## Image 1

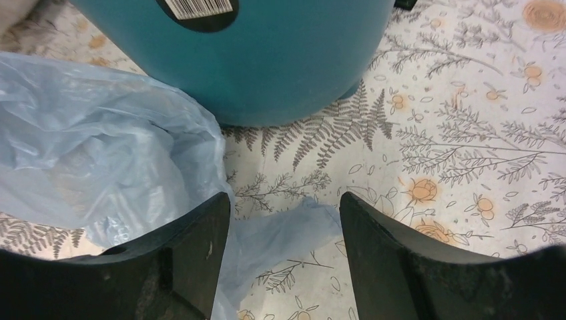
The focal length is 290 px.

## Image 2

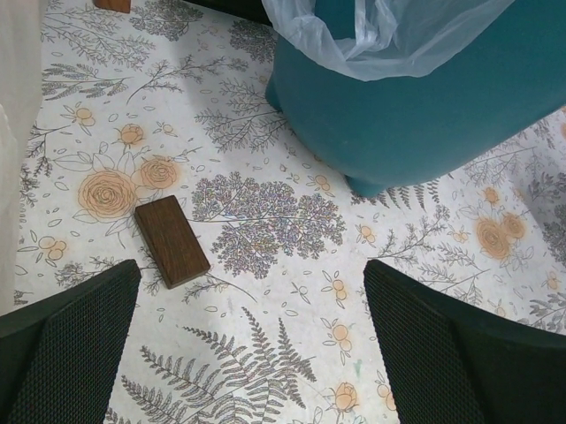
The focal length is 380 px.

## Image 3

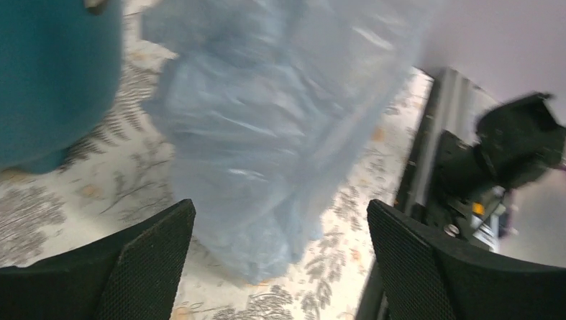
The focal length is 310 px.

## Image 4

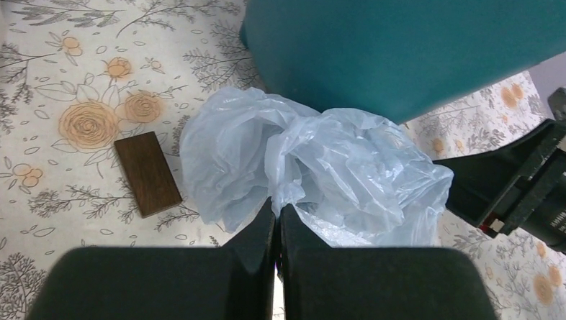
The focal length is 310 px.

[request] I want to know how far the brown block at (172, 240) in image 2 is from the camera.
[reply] ~25.2 centimeters
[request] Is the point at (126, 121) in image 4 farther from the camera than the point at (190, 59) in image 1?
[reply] Yes
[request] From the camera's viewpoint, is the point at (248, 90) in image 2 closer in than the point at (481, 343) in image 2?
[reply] No
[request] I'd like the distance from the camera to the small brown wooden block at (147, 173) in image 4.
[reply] ~22.8 centimeters
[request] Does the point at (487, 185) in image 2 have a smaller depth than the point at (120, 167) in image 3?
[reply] No
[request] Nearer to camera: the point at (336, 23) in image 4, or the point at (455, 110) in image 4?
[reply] The point at (336, 23) in image 4
